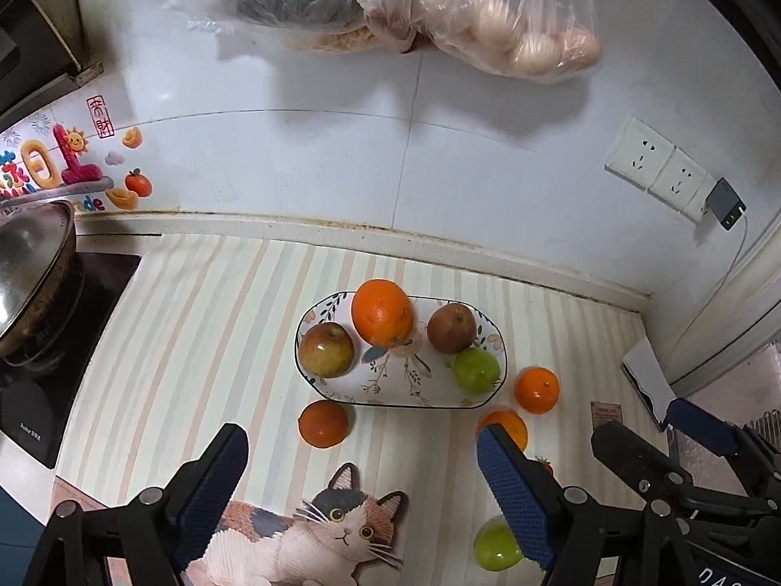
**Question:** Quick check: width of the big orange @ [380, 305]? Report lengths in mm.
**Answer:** 73 mm.

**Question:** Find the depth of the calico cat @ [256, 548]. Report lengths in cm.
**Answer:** 30.9 cm.

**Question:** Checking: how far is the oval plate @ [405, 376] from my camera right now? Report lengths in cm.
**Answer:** 42.1 cm.

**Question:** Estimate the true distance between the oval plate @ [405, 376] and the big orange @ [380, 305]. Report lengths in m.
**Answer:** 0.100 m.

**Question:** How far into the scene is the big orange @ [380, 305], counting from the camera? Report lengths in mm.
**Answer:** 385 mm.

